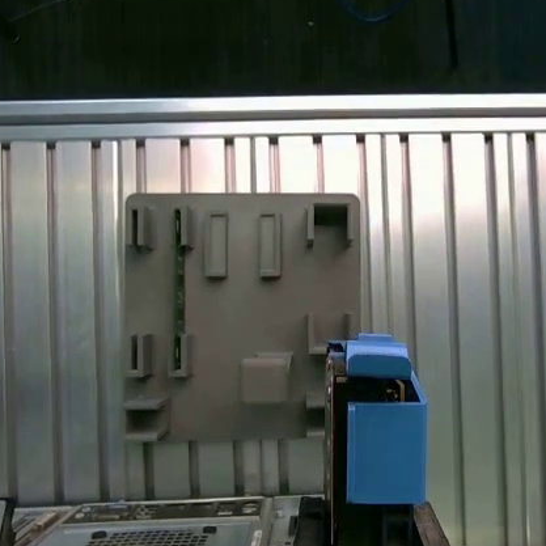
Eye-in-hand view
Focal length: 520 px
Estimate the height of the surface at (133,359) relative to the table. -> 2.6 cm
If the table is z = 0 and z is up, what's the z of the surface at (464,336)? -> 0.0 cm
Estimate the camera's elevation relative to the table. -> 46.6 cm
